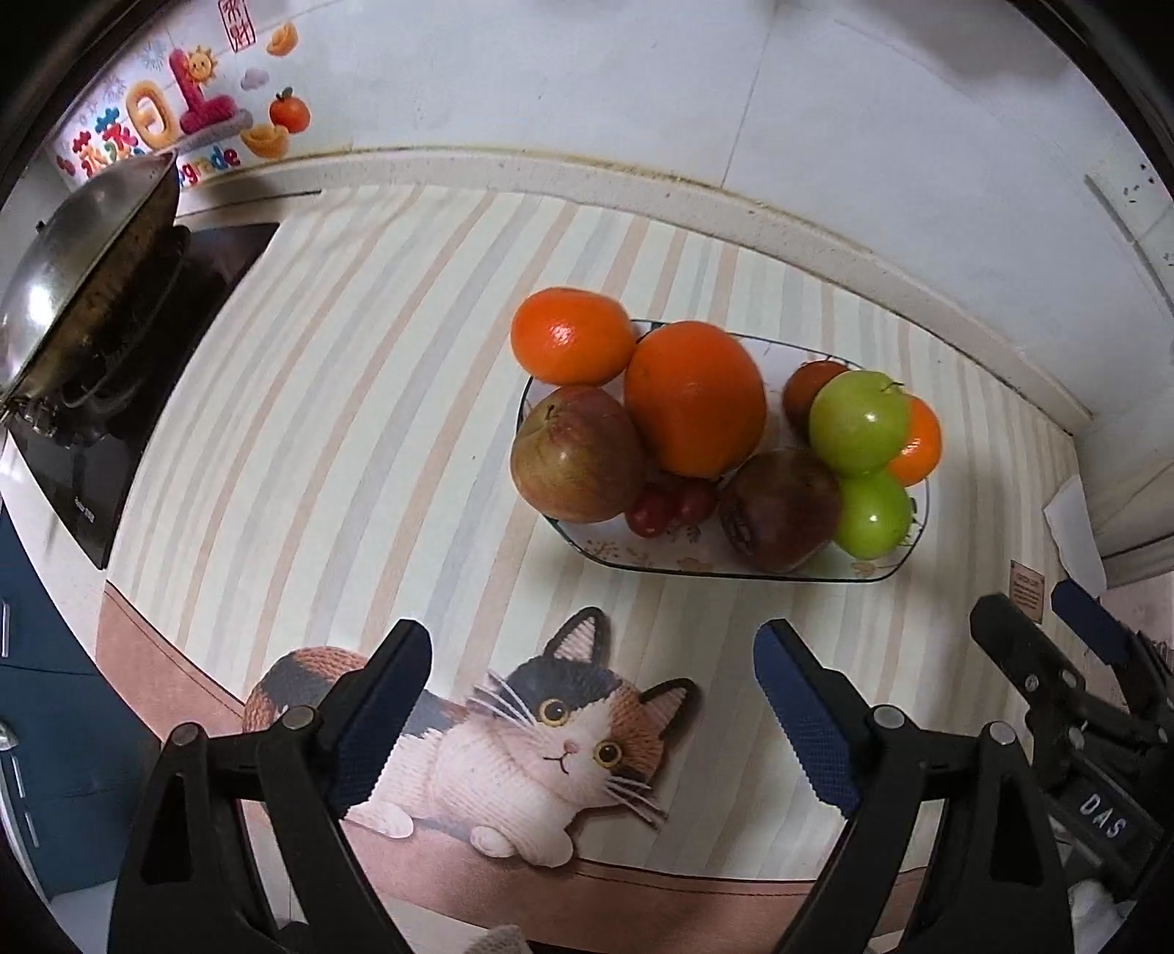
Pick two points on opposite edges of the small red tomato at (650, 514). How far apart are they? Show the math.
Real size ≈ 2.7 cm
Edge pixels: (636, 534), (667, 493)
Size in pixels = sqrt((667 - 636)^2 + (534 - 493)^2) = 51 px
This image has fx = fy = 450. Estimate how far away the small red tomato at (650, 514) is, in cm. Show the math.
Depth = focal length * real size / size in pixels = 450 * 2.7 / 51 = 23.8 cm
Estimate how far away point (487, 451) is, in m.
0.27
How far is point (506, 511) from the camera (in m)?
0.26
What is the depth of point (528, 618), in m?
0.24
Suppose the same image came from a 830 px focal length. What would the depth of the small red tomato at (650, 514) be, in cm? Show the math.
Depth = focal length * real size / size in pixels = 830 * 2.7 / 51 = 43.9 cm
